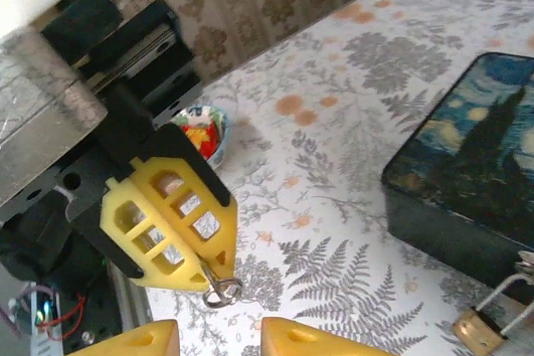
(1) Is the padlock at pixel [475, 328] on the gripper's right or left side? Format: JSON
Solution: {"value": "right"}
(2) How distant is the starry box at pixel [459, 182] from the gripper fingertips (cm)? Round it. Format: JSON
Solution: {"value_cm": 28}
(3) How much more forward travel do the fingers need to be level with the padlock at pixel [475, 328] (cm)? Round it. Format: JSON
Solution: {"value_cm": 15}
